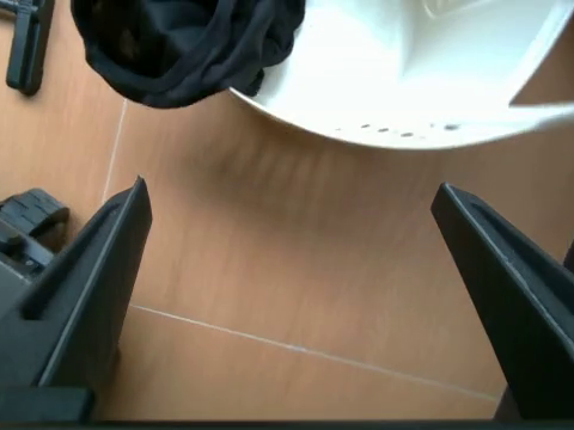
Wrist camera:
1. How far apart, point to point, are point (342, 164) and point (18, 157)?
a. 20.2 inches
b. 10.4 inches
a. 20.2 inches
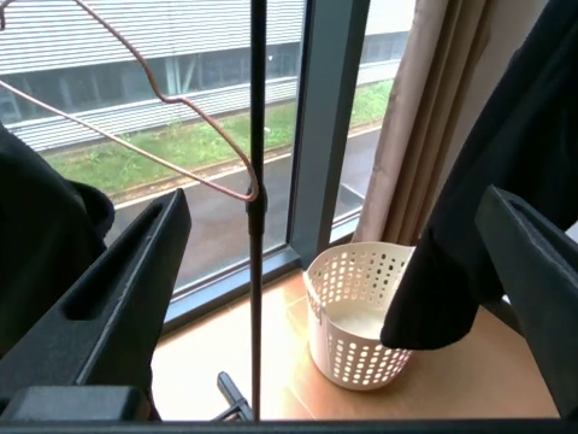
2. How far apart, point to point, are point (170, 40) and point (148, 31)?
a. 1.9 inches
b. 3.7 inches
a. 1.9 inches
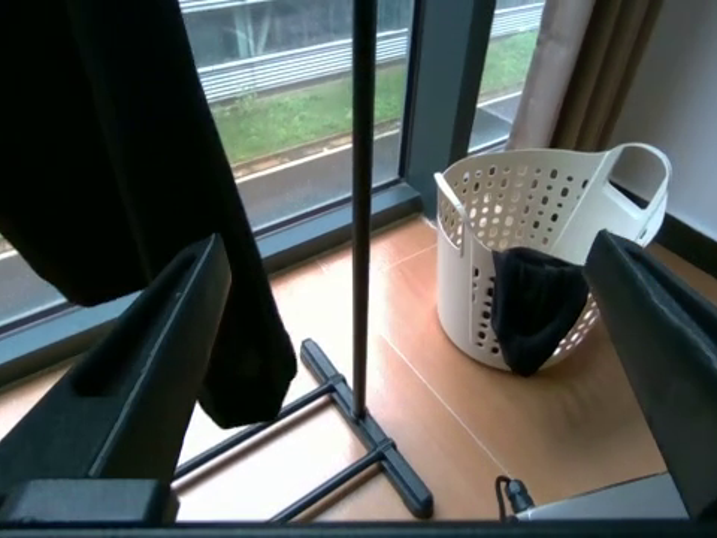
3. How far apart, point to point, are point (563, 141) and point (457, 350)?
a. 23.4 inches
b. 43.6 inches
a. 23.4 inches
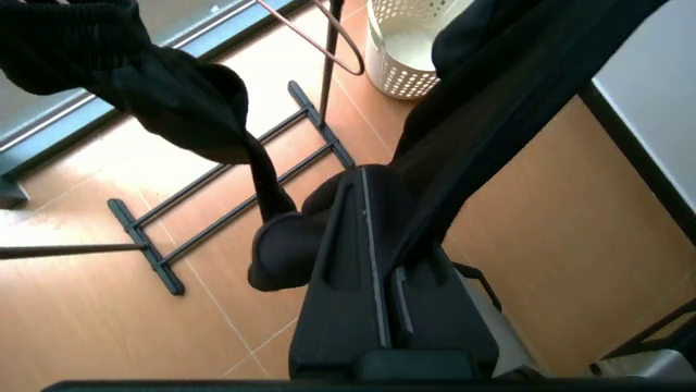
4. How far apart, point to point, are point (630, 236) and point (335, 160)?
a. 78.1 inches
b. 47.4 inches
b. 47.4 inches
